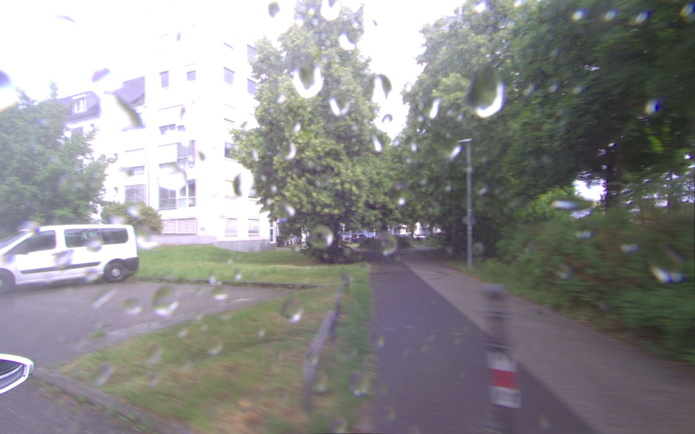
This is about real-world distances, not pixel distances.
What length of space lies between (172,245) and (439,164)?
1920 cm

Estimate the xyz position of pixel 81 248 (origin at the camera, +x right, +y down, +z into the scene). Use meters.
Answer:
(-8.53, 0.76, 11.37)

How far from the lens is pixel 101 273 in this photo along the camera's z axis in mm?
11866

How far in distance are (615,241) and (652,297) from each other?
1.33m

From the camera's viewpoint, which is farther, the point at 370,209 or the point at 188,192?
the point at 188,192

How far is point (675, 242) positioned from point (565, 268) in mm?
1761

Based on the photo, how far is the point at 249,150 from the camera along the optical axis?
1527 centimetres

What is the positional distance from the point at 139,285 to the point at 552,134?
39.6ft

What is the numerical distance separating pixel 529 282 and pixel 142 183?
107 feet

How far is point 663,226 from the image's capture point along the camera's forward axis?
16.2ft

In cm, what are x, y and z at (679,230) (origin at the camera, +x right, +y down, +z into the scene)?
(439, 9, 471)

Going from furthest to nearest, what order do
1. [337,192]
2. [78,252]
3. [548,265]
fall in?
1. [337,192]
2. [78,252]
3. [548,265]

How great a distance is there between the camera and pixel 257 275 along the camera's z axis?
1143 centimetres

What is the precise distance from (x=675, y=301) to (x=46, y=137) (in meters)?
26.6

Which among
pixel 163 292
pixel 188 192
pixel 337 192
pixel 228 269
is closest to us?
pixel 163 292

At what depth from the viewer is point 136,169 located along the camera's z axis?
106 feet

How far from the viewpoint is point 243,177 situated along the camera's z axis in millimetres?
31148

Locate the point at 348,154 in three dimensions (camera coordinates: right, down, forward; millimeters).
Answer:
(17, -3033, 16229)

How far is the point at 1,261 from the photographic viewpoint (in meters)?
9.73

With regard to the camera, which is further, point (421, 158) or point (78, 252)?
point (421, 158)

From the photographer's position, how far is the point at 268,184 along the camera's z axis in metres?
16.4

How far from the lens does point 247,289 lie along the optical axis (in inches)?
353

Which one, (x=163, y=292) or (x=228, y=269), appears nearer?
(x=163, y=292)
